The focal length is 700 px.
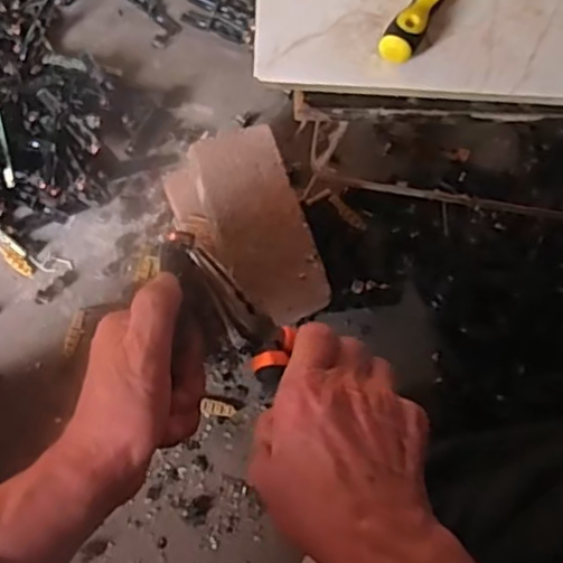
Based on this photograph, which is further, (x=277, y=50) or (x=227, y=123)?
(x=227, y=123)

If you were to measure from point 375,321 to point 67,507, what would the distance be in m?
0.59

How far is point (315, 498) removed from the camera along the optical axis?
0.34 metres

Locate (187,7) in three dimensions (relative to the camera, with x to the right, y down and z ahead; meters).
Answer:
(-0.127, -0.364, 0.914)

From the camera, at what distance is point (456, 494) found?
549mm

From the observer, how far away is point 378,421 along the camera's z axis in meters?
0.36

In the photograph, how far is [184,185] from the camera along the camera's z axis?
2.646ft

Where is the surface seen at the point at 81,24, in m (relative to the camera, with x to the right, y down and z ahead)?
(-0.266, -0.341, 0.888)

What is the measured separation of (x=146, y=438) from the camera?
1.053ft

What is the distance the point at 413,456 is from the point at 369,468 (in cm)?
2.7

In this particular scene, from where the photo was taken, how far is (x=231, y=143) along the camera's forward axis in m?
0.79

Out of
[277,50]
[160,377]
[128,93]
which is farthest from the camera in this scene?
[128,93]

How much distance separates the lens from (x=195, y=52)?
902 mm

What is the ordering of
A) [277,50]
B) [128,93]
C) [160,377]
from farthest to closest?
[128,93] → [277,50] → [160,377]

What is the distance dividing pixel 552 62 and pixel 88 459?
36.4cm

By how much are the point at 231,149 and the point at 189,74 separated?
0.17m

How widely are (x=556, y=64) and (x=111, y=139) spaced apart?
0.54 metres

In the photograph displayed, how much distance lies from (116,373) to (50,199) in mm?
549

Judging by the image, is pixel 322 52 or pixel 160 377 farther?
pixel 322 52

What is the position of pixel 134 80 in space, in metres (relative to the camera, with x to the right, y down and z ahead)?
(-0.189, -0.257, 0.868)

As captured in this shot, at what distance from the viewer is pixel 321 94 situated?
0.44 meters

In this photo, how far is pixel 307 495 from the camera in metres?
0.34

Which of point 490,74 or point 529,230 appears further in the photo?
point 529,230
